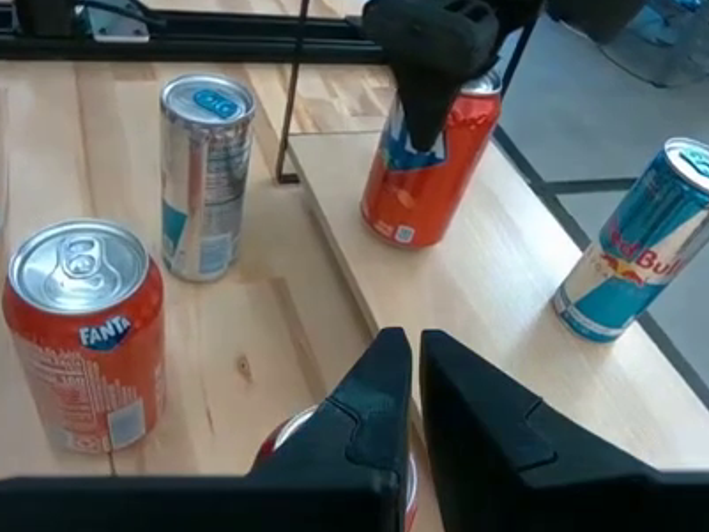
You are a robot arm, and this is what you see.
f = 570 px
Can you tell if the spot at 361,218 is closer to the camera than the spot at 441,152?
No
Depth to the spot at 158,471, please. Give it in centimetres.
Roughly 31.6 centimeters from the viewpoint.
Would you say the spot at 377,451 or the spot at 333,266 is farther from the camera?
That's the spot at 333,266.
